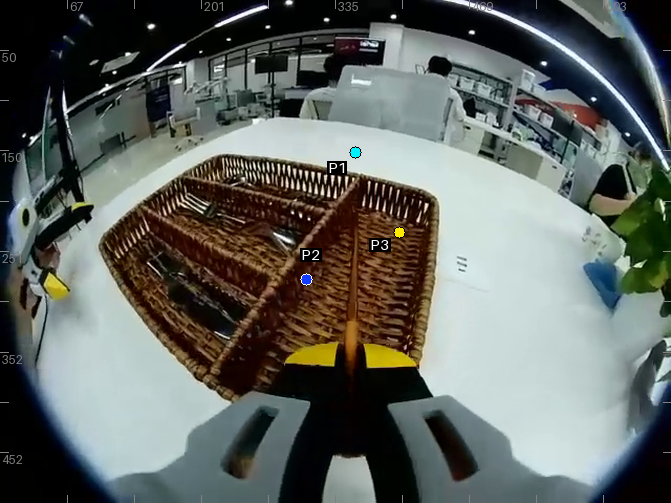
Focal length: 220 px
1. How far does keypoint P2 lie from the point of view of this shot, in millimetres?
~185 millimetres.
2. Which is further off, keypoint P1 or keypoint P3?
Keypoint P1.
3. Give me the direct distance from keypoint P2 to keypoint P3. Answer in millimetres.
~123 millimetres.
